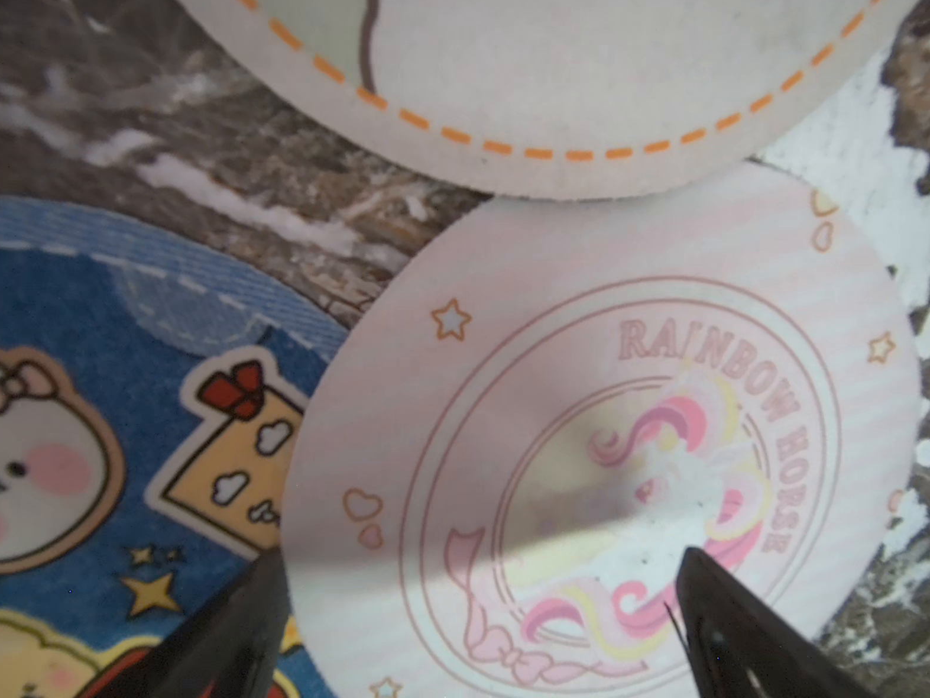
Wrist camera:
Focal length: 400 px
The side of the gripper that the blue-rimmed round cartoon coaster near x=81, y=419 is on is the left.
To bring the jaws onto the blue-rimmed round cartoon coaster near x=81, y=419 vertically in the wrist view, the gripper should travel 4 centimeters up.
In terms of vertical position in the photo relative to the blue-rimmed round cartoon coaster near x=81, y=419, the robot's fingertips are further down.
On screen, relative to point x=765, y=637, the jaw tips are higher.
